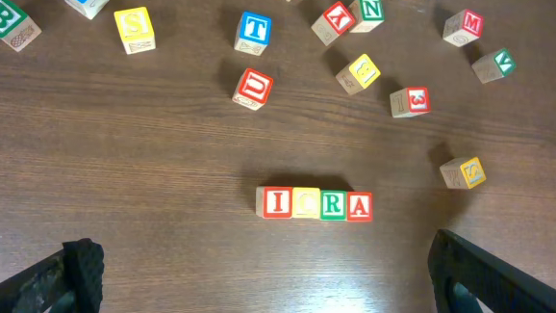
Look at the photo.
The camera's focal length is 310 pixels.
**Question:** To grasp the cube at <133, 19>, what opening width is needed?
**Answer:** Roughly 2.9 centimeters.

**Question:** Where along the depth axis is the cube at <133, 19>, counting from the camera?
**Answer:** It's about 29.3 centimeters away.

**Question:** How much distance separates the camera from the block at <0, 14>?
**Answer:** 26.6 centimeters or so.

**Question:** What distance is there between the cube at <133, 19> and the block at <0, 14>?
**Answer:** The distance is about 10.7 centimeters.

